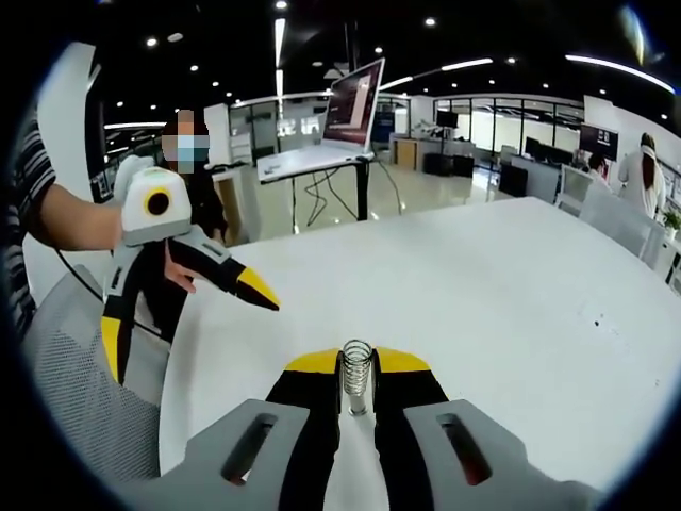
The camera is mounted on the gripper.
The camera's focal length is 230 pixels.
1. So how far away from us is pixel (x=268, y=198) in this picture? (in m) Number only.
3.208
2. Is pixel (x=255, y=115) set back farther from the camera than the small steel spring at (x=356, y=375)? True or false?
true
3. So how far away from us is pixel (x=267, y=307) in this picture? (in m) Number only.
0.192
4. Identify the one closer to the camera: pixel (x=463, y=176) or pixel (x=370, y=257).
pixel (x=370, y=257)
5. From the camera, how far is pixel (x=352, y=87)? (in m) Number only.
0.506
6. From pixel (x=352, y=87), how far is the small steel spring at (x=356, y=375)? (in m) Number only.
0.654
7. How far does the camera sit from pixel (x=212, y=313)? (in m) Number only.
0.275
